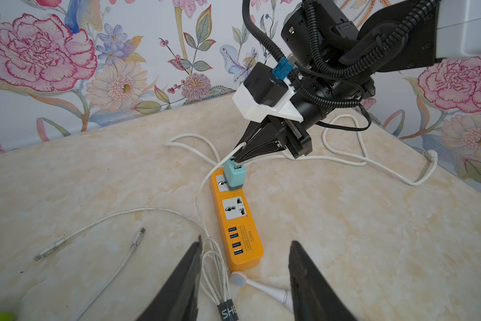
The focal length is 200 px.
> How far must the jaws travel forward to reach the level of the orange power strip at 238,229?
14cm
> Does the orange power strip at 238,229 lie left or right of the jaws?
left
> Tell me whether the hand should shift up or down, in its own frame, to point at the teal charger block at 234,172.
down
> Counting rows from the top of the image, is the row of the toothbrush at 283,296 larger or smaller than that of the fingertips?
larger
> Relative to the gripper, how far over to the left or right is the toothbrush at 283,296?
5cm to the right
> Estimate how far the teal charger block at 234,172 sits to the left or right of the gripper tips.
2cm to the left
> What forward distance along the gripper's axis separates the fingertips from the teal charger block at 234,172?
20cm
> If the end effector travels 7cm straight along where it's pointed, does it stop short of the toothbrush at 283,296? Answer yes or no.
yes
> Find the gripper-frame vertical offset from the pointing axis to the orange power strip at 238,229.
15cm down
